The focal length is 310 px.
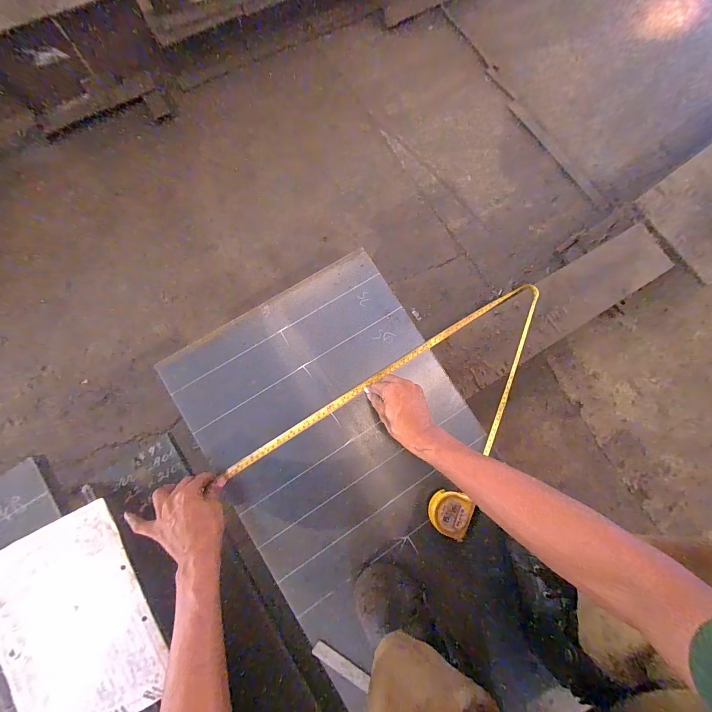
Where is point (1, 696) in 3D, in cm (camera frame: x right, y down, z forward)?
(-49.3, 47.4, 43.7)

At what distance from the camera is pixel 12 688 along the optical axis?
1.425 ft

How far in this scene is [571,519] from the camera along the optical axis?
31.1 centimetres

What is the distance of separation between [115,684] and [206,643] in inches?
9.48

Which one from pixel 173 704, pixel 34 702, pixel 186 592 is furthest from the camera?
pixel 34 702

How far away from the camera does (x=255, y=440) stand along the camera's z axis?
0.520 meters

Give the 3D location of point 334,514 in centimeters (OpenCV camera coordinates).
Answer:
(-3.5, 26.5, 52.5)

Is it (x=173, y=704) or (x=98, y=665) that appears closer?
(x=173, y=704)

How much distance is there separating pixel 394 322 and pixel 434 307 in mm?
881

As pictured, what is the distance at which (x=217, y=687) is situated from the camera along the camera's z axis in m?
0.326

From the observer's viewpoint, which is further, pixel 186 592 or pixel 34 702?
pixel 34 702

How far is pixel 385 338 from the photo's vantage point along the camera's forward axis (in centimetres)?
55.9

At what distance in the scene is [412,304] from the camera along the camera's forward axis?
138.8cm

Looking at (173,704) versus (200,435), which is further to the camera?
(200,435)

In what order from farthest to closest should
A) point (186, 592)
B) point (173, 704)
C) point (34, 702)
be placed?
point (34, 702) → point (186, 592) → point (173, 704)

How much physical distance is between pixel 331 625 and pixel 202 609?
214 millimetres

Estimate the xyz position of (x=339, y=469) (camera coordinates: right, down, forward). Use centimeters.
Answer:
(-2.8, 19.2, 53.4)

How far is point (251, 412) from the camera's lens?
52.6 cm

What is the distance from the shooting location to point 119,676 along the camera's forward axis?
440 millimetres

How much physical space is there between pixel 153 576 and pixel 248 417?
0.264m

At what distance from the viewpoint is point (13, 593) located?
17.21 inches

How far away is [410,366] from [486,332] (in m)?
0.547

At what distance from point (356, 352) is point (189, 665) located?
433mm
